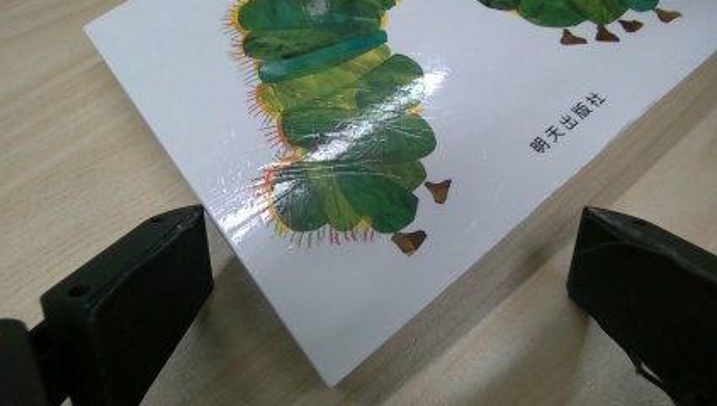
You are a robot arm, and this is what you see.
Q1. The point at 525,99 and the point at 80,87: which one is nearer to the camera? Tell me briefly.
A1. The point at 525,99 is nearer the lens.

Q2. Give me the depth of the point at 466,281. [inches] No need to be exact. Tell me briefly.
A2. About 4in from the camera.

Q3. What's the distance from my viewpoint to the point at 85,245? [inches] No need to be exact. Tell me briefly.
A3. Depth: 4in.

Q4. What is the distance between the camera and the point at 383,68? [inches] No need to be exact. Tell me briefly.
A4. Somewhere near 4in.

